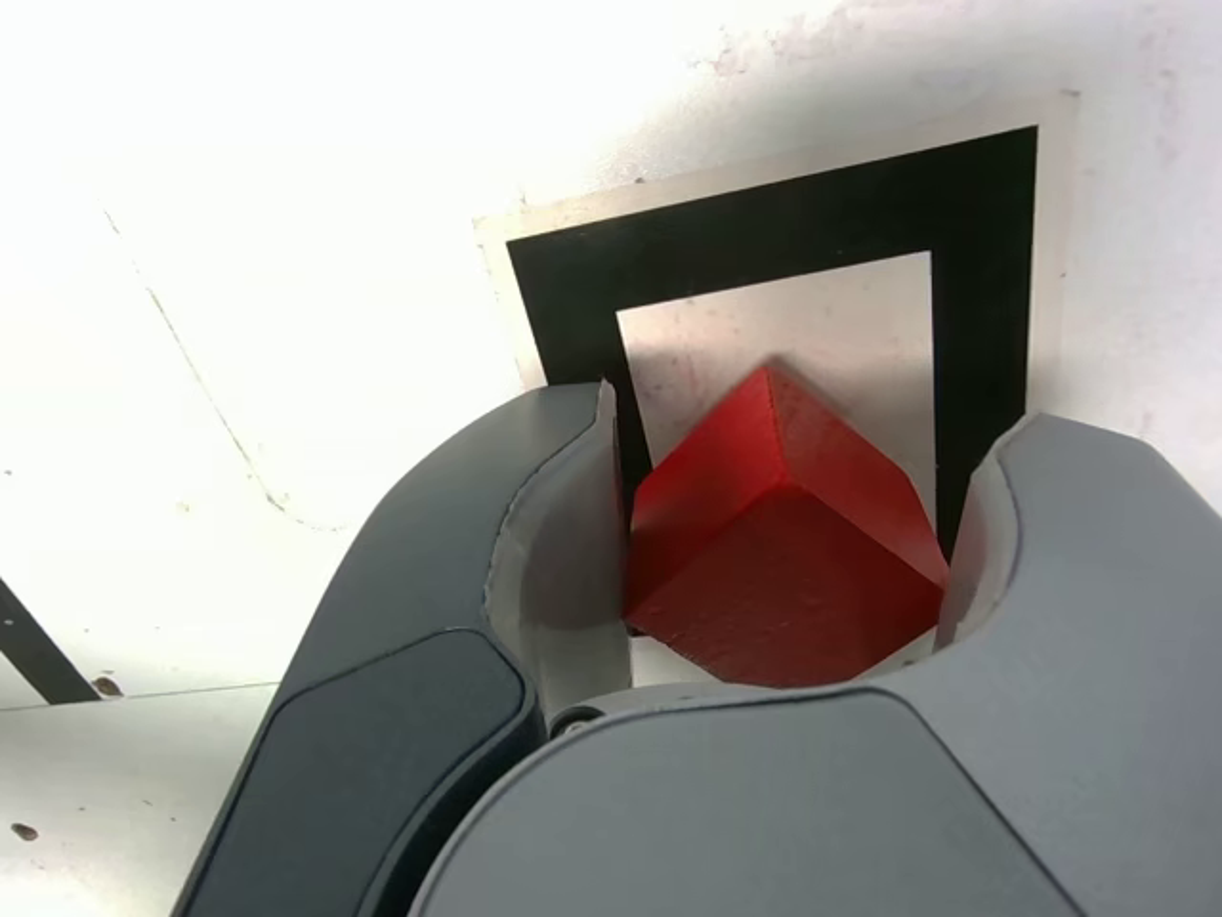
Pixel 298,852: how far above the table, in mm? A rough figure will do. 114
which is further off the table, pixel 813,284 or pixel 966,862 pixel 966,862
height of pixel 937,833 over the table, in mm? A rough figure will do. 114
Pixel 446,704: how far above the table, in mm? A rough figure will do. 100
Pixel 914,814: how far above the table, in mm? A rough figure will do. 112
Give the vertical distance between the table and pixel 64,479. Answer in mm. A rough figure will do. 0
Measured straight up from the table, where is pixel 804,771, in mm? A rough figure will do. 109
